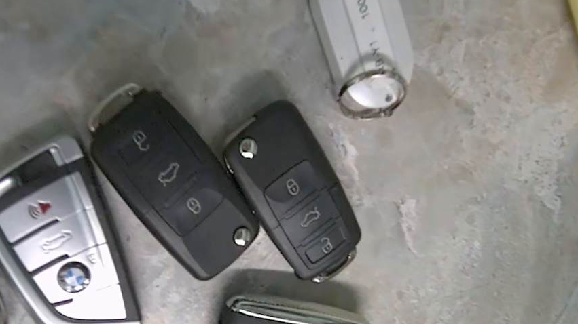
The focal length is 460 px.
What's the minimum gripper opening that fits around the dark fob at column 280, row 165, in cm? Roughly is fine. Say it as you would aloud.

Three centimetres.

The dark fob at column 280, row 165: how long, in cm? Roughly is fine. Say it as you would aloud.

Seven centimetres.

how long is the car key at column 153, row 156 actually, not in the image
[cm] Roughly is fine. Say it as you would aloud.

Seven centimetres.

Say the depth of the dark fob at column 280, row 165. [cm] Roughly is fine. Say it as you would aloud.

Seventeen centimetres.

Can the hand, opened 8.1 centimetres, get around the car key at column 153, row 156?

Yes.

